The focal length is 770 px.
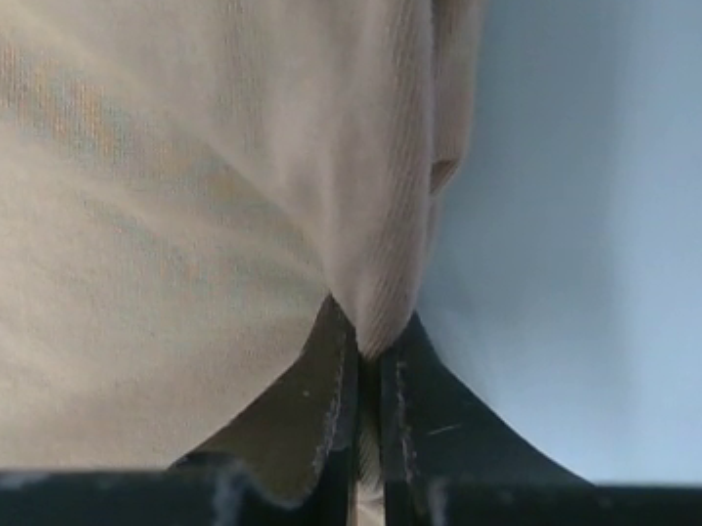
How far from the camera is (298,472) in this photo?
0.077 metres

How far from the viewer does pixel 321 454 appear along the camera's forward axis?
0.273 ft

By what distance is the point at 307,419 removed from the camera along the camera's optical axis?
0.311 ft

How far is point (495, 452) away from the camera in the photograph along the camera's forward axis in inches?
3.26

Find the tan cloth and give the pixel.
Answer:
[92,104]

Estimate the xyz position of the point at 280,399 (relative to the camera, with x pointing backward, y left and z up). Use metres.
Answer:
(-0.102, 0.010, -0.019)

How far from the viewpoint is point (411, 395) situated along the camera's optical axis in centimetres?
10.2

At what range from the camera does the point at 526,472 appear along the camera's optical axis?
77 millimetres

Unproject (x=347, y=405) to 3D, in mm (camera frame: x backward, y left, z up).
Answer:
(-108, 1, -21)

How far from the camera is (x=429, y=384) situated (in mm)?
108

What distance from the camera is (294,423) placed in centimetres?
9.3
